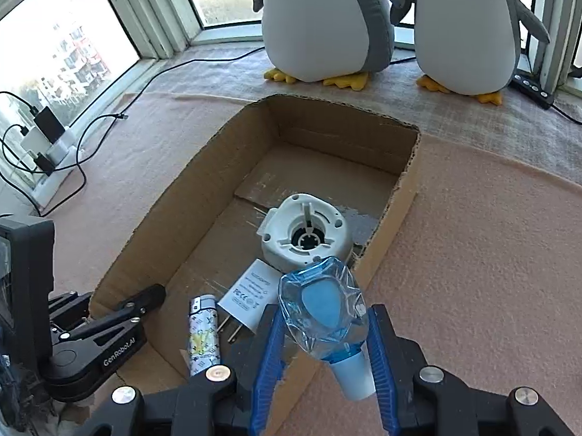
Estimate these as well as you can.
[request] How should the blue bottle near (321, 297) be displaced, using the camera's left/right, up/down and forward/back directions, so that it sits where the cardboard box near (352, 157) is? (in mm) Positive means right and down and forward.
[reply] (+28, -91, +188)
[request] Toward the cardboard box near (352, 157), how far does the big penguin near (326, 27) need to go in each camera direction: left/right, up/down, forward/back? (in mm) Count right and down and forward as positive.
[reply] (+24, +168, -24)
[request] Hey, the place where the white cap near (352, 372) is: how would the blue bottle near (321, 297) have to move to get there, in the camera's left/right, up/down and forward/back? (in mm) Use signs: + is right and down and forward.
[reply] (+11, +30, +4)
